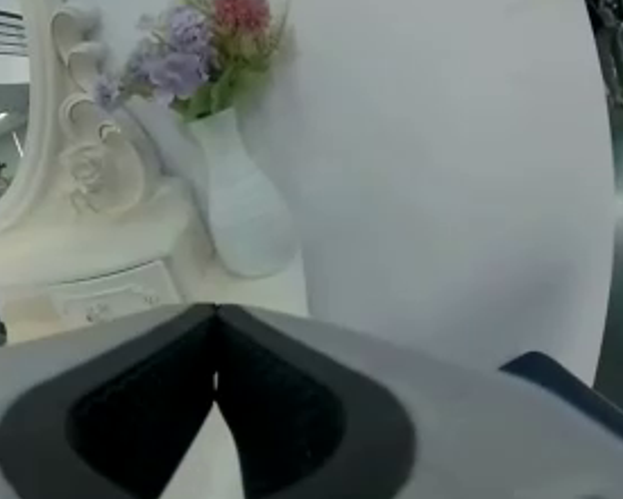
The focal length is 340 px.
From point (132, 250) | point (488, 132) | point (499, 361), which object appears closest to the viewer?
point (132, 250)

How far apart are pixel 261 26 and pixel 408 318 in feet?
1.67

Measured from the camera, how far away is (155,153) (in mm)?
445

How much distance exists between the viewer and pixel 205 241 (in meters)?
0.46

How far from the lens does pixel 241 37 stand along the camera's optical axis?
300 millimetres

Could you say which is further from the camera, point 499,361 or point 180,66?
point 499,361

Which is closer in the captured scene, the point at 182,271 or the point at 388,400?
the point at 388,400

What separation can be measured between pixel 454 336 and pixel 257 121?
506mm

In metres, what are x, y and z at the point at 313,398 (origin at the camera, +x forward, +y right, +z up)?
(0.079, 0.001, -0.033)

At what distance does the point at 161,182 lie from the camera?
449 mm

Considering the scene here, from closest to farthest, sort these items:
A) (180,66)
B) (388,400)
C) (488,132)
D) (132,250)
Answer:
(388,400), (180,66), (132,250), (488,132)

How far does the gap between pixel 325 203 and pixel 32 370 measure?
0.46m

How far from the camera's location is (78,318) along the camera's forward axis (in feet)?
1.24

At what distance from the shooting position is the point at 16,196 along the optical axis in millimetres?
415

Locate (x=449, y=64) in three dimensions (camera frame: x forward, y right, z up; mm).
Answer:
(434, 207, 241)

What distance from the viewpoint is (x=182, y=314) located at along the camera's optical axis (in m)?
0.10

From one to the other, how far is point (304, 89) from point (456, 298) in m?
0.42

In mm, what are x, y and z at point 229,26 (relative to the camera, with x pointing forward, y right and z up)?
(287, -75, 222)

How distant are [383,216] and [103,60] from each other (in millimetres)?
479

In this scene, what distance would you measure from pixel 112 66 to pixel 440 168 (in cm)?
50.5

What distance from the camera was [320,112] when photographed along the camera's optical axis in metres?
0.45

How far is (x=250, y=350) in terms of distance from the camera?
0.10 m

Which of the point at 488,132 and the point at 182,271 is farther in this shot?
the point at 488,132
